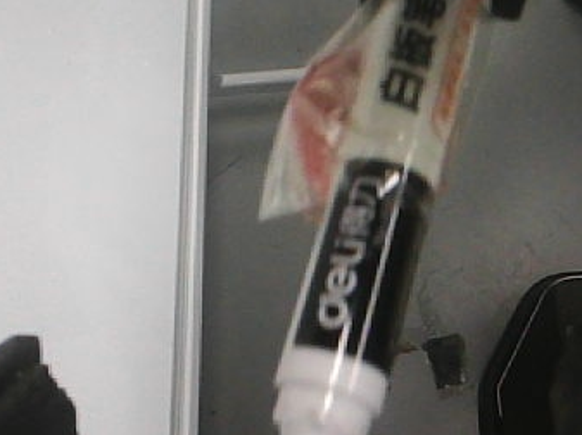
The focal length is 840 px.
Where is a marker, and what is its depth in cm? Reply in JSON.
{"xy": [339, 349], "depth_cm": 11.1}
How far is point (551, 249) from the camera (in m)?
1.15
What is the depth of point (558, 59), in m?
1.24
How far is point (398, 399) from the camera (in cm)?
111.5
